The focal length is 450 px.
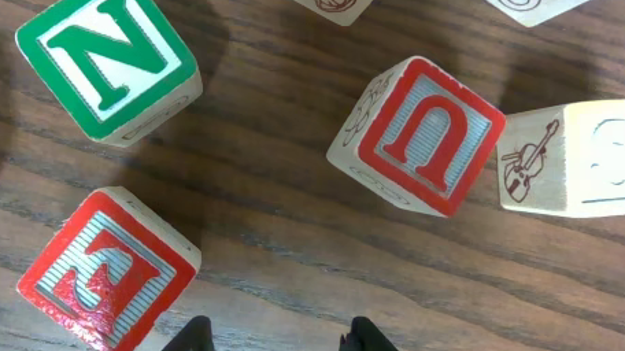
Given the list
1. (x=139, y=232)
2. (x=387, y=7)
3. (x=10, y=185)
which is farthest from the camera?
(x=387, y=7)

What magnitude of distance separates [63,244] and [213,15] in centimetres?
7.6

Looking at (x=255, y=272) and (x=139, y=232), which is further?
(x=255, y=272)

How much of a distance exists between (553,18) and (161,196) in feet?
0.45

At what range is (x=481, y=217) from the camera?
0.15 m

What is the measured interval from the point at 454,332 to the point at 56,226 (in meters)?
0.13

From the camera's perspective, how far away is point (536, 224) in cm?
15.1

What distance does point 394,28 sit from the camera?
0.461 feet

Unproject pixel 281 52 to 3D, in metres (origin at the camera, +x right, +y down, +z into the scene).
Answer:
(-0.009, -0.037, 0.133)

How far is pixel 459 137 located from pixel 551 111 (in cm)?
3.0

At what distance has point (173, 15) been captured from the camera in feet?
0.42

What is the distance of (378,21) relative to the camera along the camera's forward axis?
13.9 centimetres

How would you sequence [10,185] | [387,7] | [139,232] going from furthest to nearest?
[387,7] → [10,185] → [139,232]

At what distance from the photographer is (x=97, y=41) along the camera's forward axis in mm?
95

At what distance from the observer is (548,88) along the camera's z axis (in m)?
0.15

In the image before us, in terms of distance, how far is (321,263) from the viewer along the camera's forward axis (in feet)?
0.45

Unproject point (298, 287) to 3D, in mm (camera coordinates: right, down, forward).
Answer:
(-5, 34, 135)

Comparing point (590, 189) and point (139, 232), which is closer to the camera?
point (139, 232)

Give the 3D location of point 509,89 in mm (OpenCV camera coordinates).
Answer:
(63, -27, 149)

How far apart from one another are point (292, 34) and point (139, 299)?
0.09 meters

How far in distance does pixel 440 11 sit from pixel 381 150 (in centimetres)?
6.2

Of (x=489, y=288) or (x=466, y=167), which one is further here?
(x=489, y=288)

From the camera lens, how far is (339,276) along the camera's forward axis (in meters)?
0.14
